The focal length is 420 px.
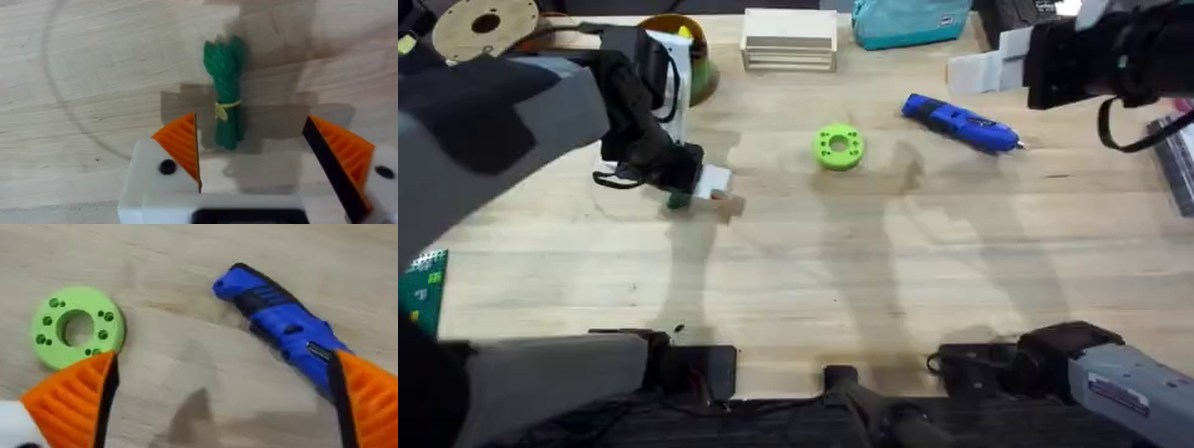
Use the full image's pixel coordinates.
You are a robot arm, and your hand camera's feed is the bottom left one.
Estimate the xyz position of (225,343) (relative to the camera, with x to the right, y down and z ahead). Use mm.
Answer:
(28, 8, 434)

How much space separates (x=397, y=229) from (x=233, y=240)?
0.181 m

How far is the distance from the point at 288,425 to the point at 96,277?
25.2 cm

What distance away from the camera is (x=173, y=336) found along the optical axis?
0.438 meters

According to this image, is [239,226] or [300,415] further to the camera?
[239,226]

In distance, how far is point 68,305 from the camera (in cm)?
42.7

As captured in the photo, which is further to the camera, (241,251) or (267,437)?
(241,251)

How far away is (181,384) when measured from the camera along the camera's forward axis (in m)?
0.427

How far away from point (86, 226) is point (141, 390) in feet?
0.629

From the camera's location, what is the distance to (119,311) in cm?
44.6

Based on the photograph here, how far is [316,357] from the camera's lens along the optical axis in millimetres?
372

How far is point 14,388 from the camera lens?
0.433m

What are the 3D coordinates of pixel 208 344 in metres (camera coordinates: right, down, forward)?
(0.010, 0.009, 0.435)

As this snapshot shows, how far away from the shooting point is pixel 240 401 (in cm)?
42.1

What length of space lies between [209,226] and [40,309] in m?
0.196

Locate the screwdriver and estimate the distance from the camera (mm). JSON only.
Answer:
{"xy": [288, 327], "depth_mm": 391}

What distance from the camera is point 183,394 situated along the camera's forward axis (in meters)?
0.424
